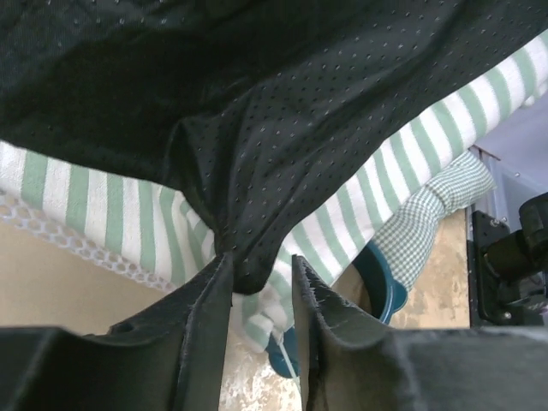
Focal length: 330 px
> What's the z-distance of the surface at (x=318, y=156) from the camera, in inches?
6.8 in
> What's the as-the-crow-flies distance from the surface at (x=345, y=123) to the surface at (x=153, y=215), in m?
0.114 m
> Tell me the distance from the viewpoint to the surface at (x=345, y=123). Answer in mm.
175 mm
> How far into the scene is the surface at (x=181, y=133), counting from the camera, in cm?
17.3 cm
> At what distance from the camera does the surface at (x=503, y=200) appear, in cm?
62.3 cm
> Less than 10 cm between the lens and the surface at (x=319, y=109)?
No
